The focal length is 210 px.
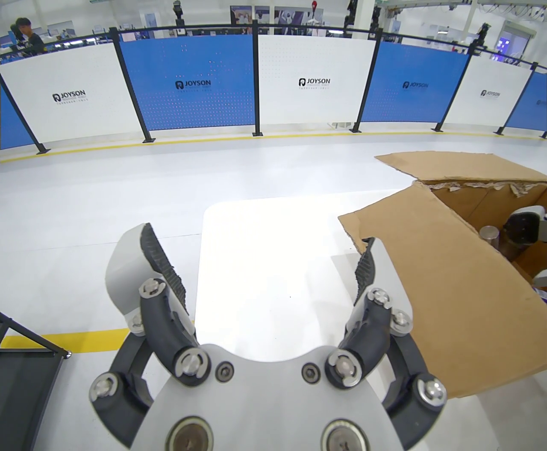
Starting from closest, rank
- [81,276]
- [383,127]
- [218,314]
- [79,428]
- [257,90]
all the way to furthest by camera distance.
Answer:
[218,314]
[79,428]
[81,276]
[257,90]
[383,127]

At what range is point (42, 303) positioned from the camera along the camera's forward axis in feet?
3.406

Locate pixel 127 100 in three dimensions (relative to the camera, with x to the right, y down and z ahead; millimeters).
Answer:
(-1602, -1510, 2260)

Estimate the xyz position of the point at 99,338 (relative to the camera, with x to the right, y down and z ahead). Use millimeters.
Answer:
(-805, 526, 942)

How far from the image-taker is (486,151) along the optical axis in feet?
8.609

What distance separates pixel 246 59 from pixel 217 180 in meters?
1.508

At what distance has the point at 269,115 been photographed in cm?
265.0

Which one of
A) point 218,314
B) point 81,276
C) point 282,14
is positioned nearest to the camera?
point 218,314

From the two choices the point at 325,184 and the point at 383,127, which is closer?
the point at 325,184

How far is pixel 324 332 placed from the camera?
0.935 ft

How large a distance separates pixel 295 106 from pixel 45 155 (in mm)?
3193

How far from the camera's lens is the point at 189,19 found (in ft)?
13.786

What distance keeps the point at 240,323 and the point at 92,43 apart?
3.198 meters

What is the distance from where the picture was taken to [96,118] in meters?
2.313

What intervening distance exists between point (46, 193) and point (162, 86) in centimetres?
162.4

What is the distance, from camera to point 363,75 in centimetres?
250.9

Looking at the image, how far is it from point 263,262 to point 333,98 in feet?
9.968

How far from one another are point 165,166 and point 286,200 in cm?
200.3

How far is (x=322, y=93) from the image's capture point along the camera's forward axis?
8.474 ft

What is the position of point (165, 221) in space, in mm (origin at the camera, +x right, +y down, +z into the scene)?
(-744, -64, 1506)

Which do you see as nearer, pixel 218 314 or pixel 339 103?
pixel 218 314

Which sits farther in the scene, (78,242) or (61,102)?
(61,102)

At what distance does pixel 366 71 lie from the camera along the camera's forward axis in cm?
247.9
